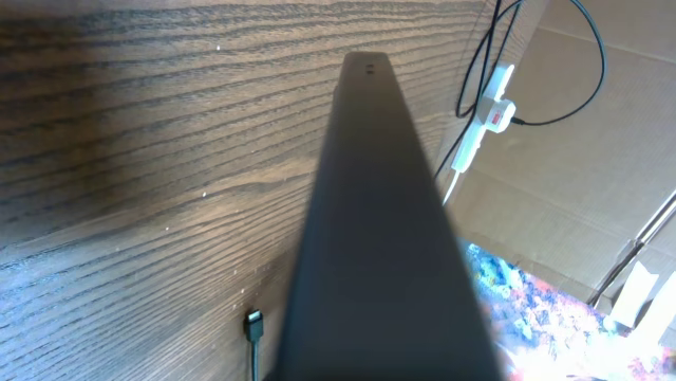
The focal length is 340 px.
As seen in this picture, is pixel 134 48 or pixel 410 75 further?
pixel 410 75

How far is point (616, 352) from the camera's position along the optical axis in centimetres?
91.3

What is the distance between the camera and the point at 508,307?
1036mm

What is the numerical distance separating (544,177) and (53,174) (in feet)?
3.319

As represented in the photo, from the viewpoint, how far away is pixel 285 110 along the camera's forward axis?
16.2cm

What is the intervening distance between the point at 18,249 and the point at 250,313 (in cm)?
15.5

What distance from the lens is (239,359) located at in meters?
0.249

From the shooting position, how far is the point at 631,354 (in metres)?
0.895

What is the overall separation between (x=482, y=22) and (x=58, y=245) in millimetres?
422

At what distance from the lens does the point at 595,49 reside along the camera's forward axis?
780 millimetres

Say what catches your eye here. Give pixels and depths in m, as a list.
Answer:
- connector (255, 322): 0.229 m

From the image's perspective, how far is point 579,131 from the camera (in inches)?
32.58

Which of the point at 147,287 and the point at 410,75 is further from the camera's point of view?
the point at 410,75

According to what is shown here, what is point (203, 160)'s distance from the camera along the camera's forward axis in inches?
5.25

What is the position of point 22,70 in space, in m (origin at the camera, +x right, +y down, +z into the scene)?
(-0.071, -0.027, 0.076)

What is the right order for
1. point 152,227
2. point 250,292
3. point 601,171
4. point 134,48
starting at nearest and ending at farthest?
point 134,48 → point 152,227 → point 250,292 → point 601,171

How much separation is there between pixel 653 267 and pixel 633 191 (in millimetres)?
195

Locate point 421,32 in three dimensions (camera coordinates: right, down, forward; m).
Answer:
(0.062, -0.117, 0.252)
